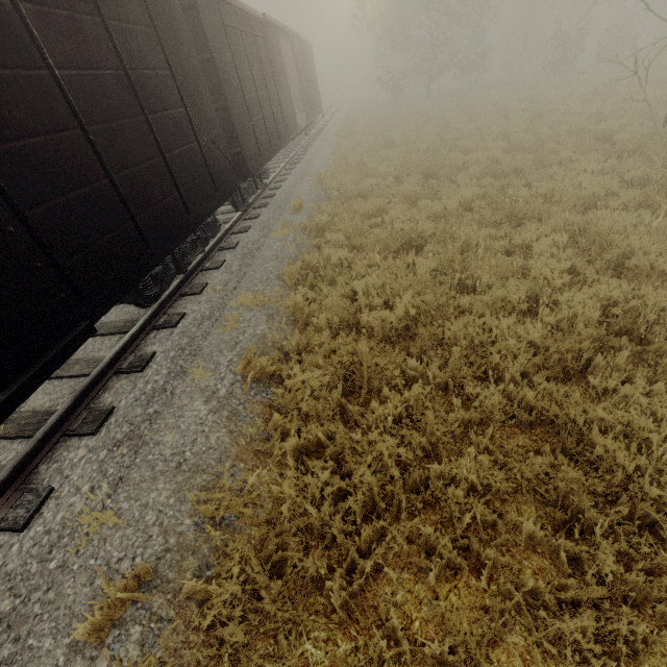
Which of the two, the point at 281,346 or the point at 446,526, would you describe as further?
the point at 281,346

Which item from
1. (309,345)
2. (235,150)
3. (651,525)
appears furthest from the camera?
(235,150)

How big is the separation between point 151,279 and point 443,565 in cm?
548

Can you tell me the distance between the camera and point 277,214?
991 cm

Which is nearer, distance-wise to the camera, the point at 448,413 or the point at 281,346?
the point at 448,413

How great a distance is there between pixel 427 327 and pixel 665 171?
7.23 metres

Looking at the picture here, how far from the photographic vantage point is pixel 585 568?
2.52 metres

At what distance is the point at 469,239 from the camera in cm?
661

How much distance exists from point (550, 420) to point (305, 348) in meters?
3.23

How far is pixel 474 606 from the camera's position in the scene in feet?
8.51

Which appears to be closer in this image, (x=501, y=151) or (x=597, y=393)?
(x=597, y=393)

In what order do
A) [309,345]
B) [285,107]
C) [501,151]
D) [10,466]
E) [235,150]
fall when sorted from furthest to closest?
[285,107]
[501,151]
[235,150]
[309,345]
[10,466]

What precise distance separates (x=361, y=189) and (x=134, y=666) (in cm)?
1081

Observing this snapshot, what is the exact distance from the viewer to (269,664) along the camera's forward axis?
2365 mm

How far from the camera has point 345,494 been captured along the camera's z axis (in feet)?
11.4

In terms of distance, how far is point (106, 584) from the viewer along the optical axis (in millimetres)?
2508

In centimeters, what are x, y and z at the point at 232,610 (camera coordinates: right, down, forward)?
(-75, 206, 249)

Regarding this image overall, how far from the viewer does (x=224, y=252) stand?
7.84 m

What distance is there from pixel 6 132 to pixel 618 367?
21.2 feet

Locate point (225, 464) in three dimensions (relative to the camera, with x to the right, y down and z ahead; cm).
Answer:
(-115, 140, 356)

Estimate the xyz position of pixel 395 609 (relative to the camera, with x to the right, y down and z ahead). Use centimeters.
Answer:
(47, 211, 255)

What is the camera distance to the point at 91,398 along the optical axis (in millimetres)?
4301

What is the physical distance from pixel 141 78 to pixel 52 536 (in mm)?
5690
